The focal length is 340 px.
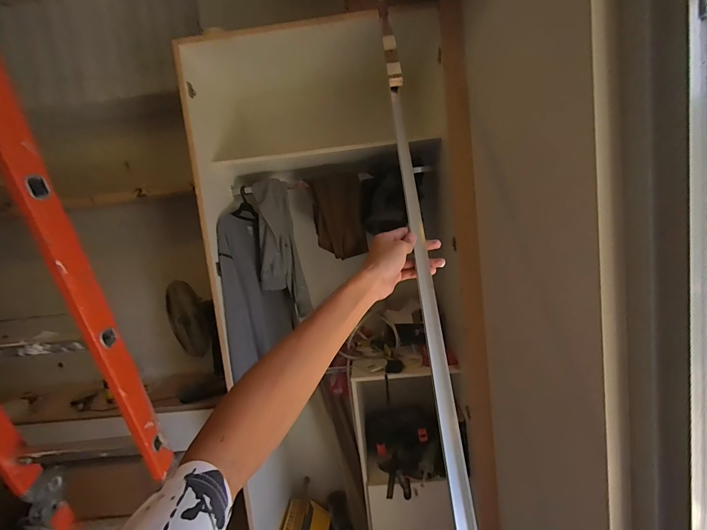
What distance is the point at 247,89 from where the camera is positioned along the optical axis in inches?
61.04

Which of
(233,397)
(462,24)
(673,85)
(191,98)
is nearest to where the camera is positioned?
(233,397)

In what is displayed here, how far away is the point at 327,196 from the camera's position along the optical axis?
1518 mm

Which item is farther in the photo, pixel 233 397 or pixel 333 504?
pixel 333 504

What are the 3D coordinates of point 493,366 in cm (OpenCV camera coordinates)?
(49.5, 36.0, 120.5)

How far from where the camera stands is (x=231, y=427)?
1.042ft

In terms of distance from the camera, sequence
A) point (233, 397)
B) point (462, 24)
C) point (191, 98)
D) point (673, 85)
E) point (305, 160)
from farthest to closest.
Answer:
point (305, 160)
point (191, 98)
point (462, 24)
point (673, 85)
point (233, 397)

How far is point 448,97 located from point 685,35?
0.843 m

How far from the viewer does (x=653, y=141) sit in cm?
49.3

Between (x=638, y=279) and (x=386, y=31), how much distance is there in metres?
0.818

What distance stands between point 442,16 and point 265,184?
2.948 ft

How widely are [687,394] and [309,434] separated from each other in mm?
1892

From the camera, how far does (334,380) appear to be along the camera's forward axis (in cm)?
168.8

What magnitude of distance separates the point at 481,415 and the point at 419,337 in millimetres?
413

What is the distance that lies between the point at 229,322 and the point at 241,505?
2.563ft

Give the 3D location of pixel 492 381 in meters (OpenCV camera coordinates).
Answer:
(0.496, 0.417, 1.215)

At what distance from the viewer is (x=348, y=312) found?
1.387 feet

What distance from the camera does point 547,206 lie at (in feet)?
2.794

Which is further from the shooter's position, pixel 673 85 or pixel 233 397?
pixel 673 85

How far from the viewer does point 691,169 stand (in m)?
0.456

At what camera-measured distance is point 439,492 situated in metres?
1.458

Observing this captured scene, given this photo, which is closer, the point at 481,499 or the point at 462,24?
the point at 462,24

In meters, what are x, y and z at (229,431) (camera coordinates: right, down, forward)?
(-0.115, 0.154, 0.315)
